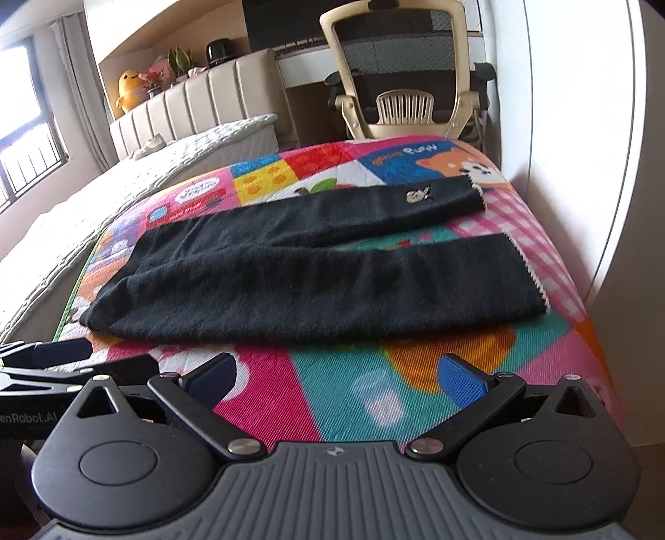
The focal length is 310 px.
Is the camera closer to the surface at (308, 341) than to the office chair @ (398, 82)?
yep
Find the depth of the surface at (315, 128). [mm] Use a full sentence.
The estimated depth of the surface at (315, 128) from the camera is 1514mm.
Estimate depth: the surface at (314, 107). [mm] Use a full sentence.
From where the picture was taken, the surface at (314, 107) is about 1449mm away.
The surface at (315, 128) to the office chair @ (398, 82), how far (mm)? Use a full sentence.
The segment joining the surface at (315, 128) and the office chair @ (398, 82) has a length of 734mm.
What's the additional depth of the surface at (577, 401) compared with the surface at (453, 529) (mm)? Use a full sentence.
Seen from the camera, the surface at (577, 401) lies further off than the surface at (453, 529) by about 31mm.
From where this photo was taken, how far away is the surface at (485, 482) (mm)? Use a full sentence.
The camera is separated from the surface at (485, 482) by 43mm.
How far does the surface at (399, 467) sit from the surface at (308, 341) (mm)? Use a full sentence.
The vector from the surface at (308, 341) to the surface at (399, 467) has a length of 172mm.
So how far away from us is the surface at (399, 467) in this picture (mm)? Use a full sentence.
The camera's distance to the surface at (399, 467) comes out to 51mm.
